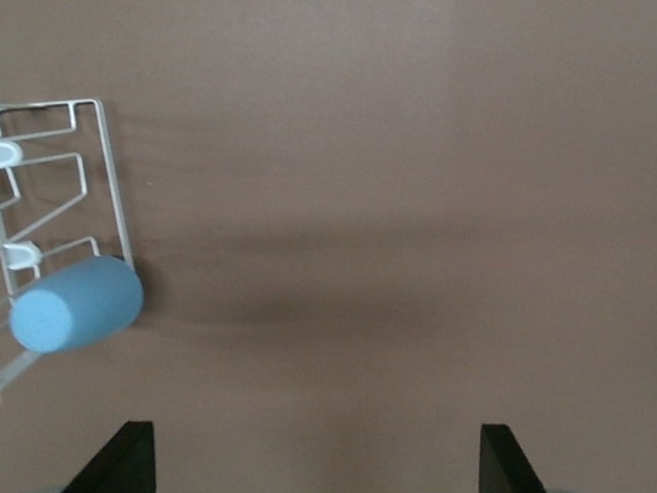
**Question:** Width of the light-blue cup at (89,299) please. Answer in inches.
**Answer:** 2.7 inches.

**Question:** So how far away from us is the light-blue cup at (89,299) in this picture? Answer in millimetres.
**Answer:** 484 millimetres.

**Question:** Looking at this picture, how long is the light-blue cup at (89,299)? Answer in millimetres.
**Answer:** 132 millimetres.

